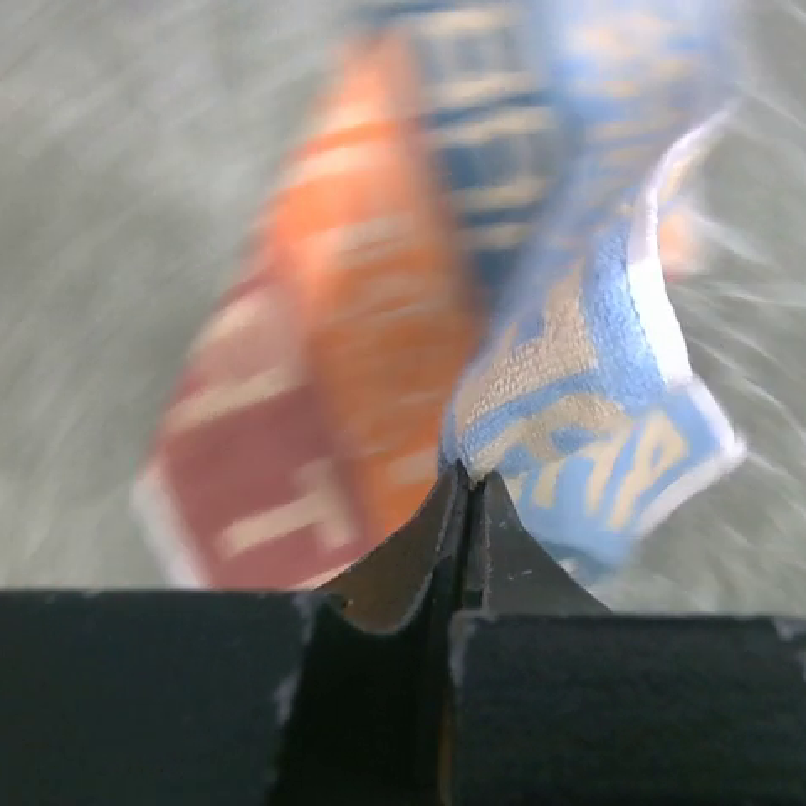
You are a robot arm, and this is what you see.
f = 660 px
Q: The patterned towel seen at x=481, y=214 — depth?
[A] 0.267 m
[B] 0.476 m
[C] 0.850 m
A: A
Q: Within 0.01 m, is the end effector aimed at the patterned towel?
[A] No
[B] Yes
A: A
